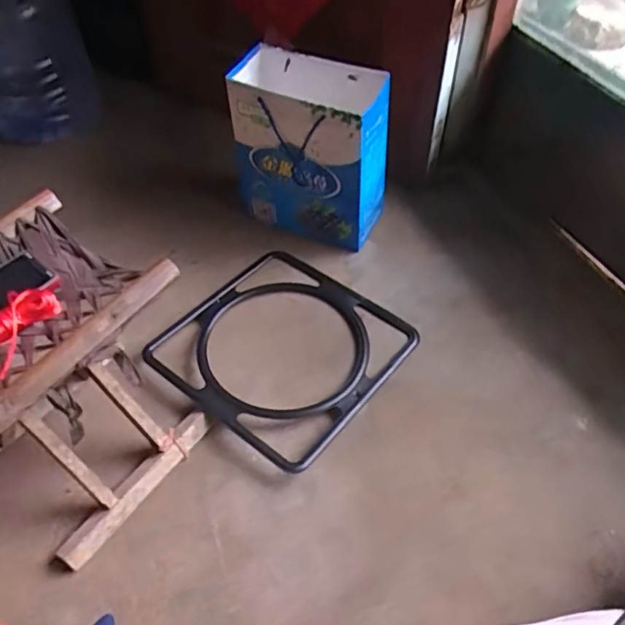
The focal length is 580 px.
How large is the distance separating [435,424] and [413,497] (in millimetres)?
116

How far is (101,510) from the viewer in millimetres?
759

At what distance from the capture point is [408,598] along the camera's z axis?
2.293 feet

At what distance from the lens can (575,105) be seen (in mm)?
949

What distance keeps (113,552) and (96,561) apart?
0.02 m

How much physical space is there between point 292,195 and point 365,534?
58.3 cm

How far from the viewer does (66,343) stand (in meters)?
0.56

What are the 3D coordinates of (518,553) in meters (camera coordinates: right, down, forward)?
(0.261, 0.305, 0.733)

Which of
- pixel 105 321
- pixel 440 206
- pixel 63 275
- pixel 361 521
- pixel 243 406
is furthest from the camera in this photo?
pixel 440 206

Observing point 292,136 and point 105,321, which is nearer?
point 105,321

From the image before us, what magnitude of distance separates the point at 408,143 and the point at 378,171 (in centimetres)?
10.2

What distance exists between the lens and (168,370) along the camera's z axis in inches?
35.38

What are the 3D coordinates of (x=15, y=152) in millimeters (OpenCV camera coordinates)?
(-739, -398, 1458)

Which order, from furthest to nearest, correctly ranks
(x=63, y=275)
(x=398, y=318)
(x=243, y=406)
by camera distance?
(x=398, y=318) > (x=243, y=406) > (x=63, y=275)

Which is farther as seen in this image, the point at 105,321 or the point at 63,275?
the point at 63,275

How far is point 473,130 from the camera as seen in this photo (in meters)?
1.05

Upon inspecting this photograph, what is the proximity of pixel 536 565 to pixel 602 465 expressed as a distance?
0.18 metres

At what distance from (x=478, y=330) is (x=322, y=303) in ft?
0.86

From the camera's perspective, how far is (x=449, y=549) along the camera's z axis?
29.04 inches

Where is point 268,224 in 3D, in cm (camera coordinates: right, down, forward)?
(-8.6, -17.1, 113.1)

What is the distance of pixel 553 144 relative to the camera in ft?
3.23

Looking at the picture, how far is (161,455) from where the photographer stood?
798 millimetres
